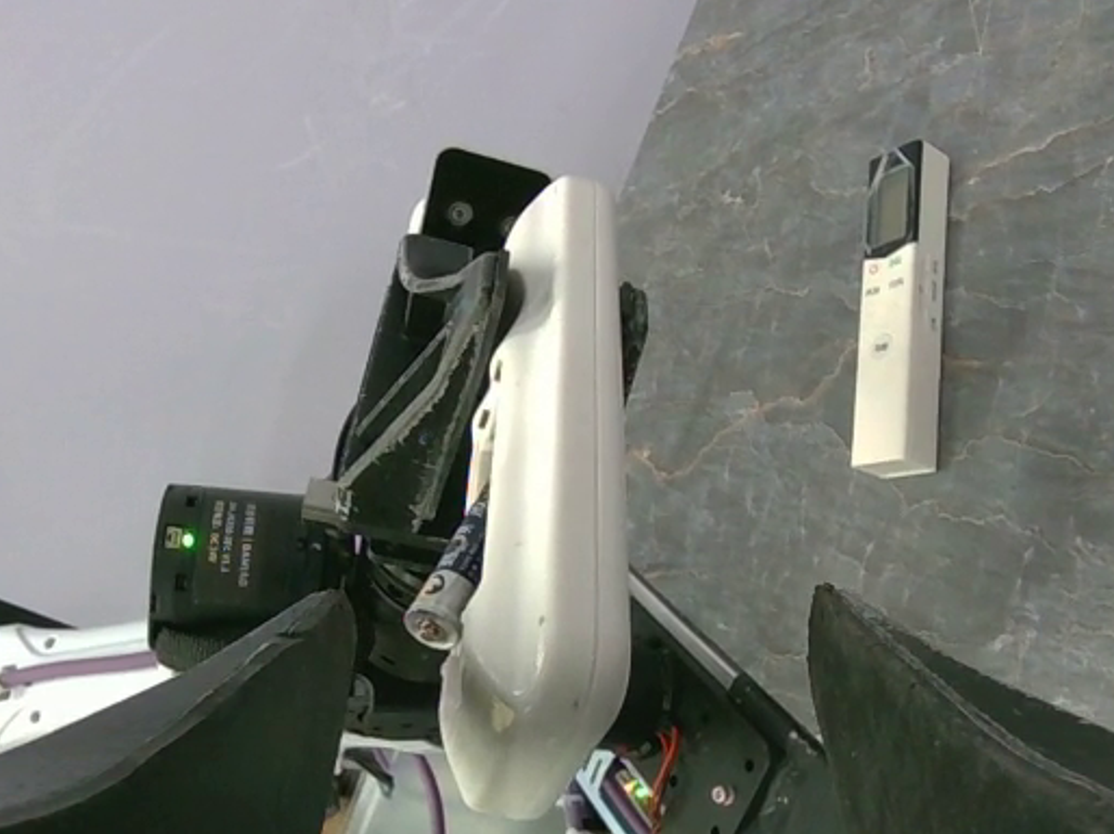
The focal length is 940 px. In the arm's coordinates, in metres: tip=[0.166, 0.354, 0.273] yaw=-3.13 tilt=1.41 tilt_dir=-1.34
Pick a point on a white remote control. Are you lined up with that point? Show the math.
White remote control: at (551, 468)
Going straight down, the gripper lands at: (578, 610)
Gap right in the image ≈ 0.008 m, ignoring height (the point only appears left of the landing spot because of the viewpoint)
Gap up in the image ≈ 0.019 m
Image right, in the arm's axes = (cos(yaw), sin(yaw)) = (cos(-3.13), sin(-3.13)) = (-1.000, -0.012)
Image up, in the arm's axes = (-sin(yaw), cos(yaw)) = (0.012, -1.000)
Move = gap right × image right + gap up × image up = 0.008 × (-1.000, -0.012) + 0.019 × (0.012, -1.000) = (-0.008, -0.019) m
Goal = tip + move = (0.166, 0.354) + (-0.008, -0.019) = (0.158, 0.335) m
Distance to move = √((-0.008)² + (-0.019)²) = 0.021 m
Lined up (within 0.02 m)? 0.021 ≥ 0.02, so no
